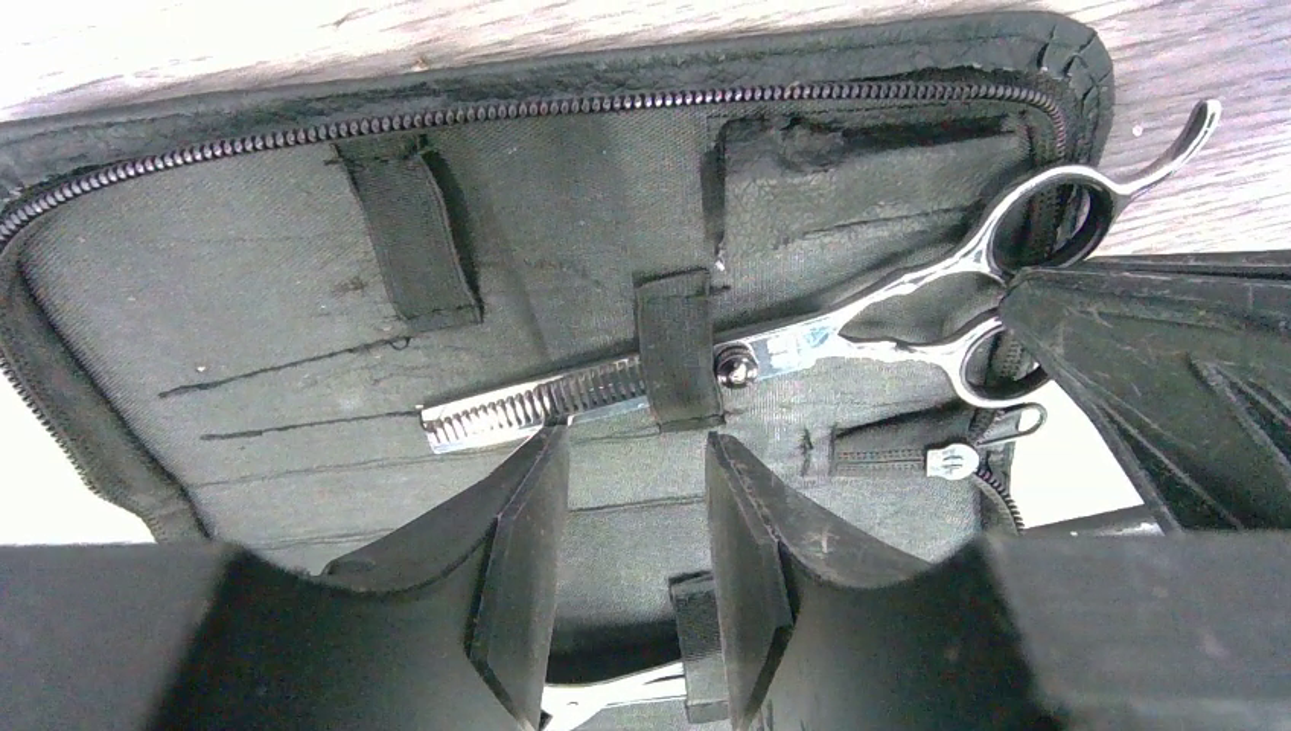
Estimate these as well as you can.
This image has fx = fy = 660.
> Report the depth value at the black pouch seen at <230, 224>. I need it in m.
Roughly 0.118 m.
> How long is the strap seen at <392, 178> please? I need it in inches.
1.5 in.
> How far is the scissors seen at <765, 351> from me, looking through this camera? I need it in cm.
14.4 cm from the camera.
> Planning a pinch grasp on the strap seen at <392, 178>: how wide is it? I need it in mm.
It's about 15 mm across.
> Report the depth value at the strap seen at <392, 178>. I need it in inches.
4.5 in from the camera.
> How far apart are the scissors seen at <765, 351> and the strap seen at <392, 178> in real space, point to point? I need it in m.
0.082 m or so.
